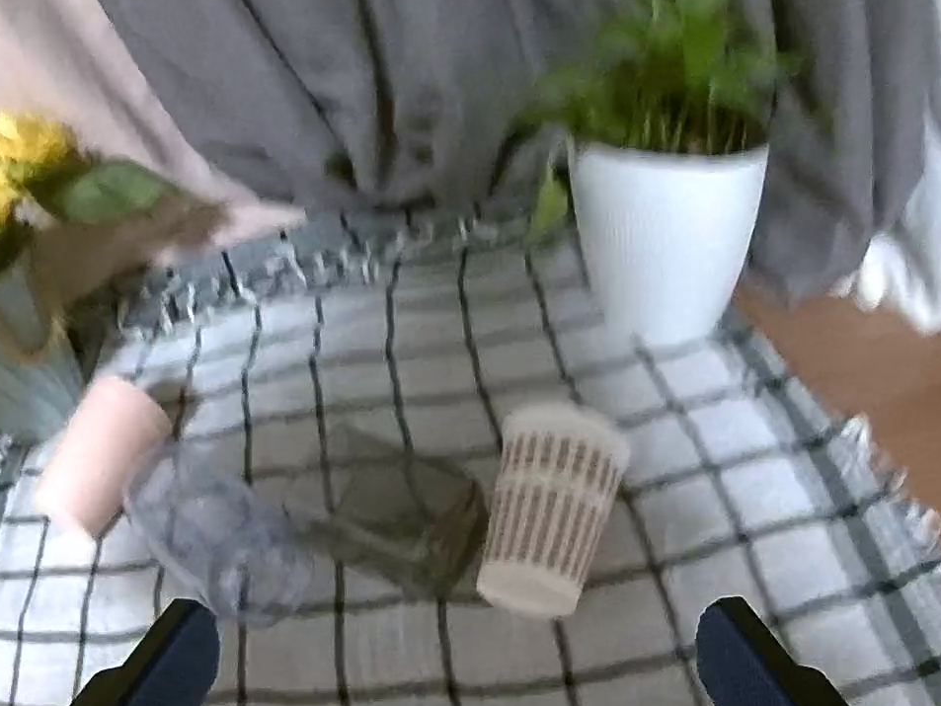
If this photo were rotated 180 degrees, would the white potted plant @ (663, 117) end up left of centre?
yes
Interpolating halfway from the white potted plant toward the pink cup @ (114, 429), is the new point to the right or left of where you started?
left
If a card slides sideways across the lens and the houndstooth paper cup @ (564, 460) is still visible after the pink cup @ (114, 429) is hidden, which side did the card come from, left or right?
left
